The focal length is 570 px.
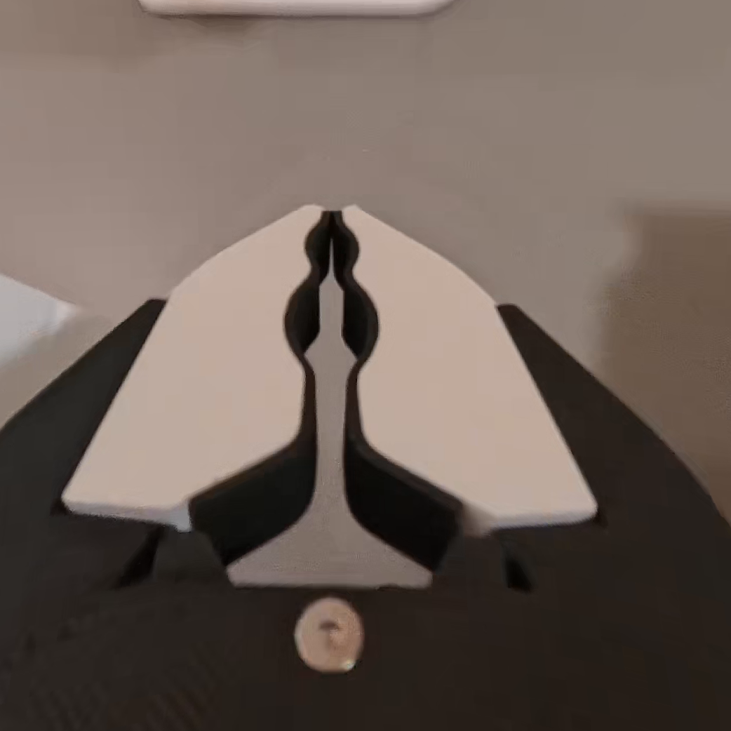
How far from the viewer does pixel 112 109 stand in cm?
32.1

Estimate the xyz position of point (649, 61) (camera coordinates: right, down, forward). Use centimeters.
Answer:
(14.1, -15.3, 26.1)

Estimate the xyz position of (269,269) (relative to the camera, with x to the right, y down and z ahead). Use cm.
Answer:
(-1.8, -1.9, 10.2)

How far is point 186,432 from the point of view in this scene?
0.08 meters

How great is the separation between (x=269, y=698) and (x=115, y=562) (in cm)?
2.2

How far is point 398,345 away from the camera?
90mm

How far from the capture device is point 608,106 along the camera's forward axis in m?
0.26

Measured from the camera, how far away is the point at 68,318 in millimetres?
204

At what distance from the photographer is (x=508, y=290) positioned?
0.26 metres

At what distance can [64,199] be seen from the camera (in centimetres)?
31.6

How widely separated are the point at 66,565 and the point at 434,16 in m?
0.32

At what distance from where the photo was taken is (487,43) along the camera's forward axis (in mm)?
280

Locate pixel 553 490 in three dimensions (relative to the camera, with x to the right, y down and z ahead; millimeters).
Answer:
(22, 13, 74)

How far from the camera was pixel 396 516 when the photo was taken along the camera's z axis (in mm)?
78

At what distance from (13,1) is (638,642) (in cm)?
50.8
